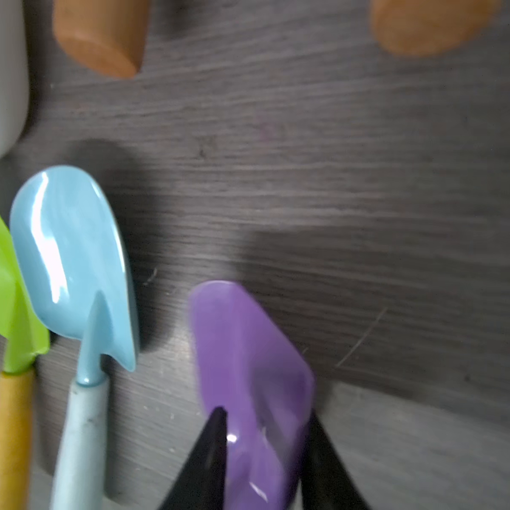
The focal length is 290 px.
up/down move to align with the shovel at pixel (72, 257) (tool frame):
Up by 2.8cm.
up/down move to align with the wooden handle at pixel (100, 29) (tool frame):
Up by 10.5cm.
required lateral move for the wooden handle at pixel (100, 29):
Left.
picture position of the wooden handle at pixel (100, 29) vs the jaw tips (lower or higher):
Higher.
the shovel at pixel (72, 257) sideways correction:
Left by 9.2cm.
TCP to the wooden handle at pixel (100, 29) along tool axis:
3.1cm.
